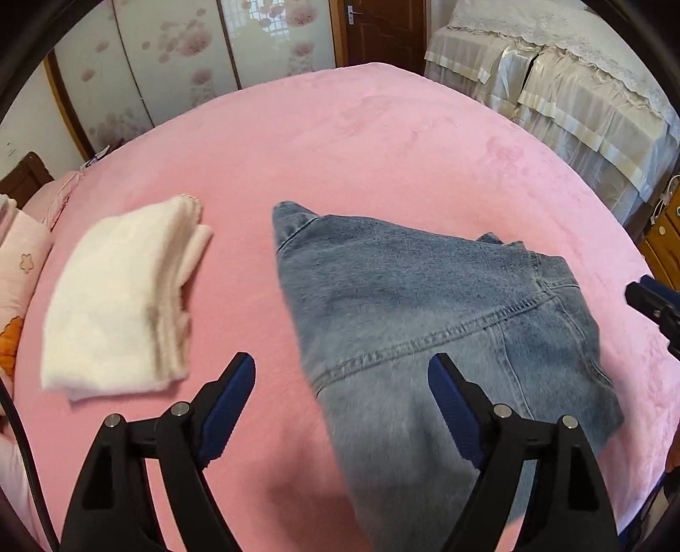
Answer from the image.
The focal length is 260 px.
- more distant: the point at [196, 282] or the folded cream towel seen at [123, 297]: point at [196, 282]
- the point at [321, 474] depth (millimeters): 173
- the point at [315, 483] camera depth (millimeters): 170
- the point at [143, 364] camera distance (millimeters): 200
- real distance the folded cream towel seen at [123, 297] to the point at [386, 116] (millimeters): 606
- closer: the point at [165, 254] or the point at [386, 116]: point at [165, 254]
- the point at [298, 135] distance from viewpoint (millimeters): 484
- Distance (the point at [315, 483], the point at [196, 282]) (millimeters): 260
